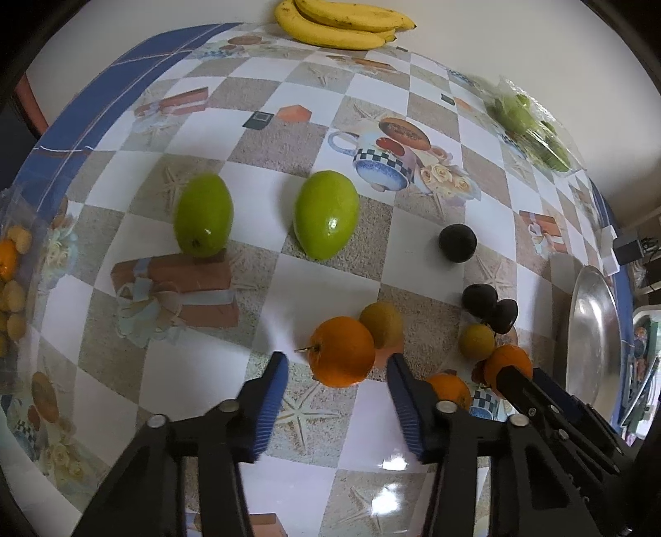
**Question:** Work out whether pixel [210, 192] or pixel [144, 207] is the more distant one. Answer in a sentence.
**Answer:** Of pixel [210, 192] and pixel [144, 207], the more distant from the viewpoint is pixel [144, 207].

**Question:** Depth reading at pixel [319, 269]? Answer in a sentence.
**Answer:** In this image, the depth of pixel [319, 269] is roughly 158 millimetres.

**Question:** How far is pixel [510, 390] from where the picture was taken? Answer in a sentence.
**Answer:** Pixel [510, 390] is at a depth of 121 millimetres.

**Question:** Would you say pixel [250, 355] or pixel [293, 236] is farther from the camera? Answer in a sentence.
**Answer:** Between pixel [250, 355] and pixel [293, 236], the more distant from the lens is pixel [293, 236].

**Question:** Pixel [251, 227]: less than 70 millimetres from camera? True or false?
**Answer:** false

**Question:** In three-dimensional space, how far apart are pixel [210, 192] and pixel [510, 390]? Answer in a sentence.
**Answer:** The real-world distance between pixel [210, 192] and pixel [510, 390] is approximately 214 millimetres.

